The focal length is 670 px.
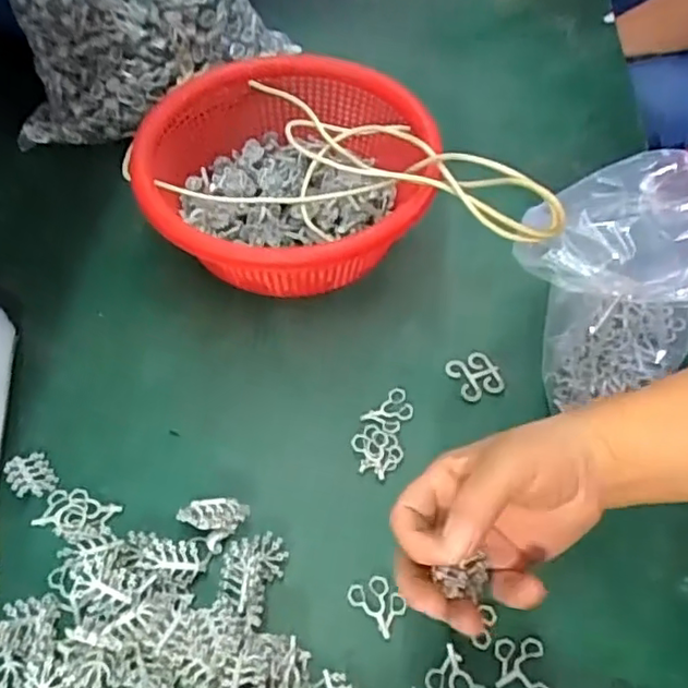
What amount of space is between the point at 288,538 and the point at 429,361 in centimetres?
16.6

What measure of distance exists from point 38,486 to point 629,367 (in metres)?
0.41

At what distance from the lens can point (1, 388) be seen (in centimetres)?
47.7

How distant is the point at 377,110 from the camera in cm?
56.9

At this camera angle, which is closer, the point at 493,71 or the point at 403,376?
the point at 403,376

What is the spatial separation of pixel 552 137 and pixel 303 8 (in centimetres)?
33.8

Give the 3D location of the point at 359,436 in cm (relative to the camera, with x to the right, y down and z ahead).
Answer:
(1.0, 6.3, 45.8)

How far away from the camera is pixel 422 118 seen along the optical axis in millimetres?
544

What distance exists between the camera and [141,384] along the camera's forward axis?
49.8cm

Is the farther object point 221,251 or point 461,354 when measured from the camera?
point 461,354

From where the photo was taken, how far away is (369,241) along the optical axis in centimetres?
45.4

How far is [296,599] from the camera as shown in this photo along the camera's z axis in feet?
1.32

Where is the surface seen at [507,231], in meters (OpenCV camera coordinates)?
(0.102, -0.070, 0.424)

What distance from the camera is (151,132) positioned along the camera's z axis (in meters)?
0.53

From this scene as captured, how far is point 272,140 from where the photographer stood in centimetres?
59.6

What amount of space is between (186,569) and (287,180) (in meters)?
0.32

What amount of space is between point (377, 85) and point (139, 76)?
0.21 metres

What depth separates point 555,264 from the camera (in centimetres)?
40.9

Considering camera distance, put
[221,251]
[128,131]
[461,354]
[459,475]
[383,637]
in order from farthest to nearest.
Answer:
[128,131] > [461,354] > [221,251] > [383,637] > [459,475]

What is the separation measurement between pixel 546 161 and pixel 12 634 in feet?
1.75

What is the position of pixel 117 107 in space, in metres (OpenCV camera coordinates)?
(-0.204, -0.212, 0.606)

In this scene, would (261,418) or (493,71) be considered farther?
(493,71)

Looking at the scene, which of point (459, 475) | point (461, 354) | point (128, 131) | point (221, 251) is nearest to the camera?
point (459, 475)
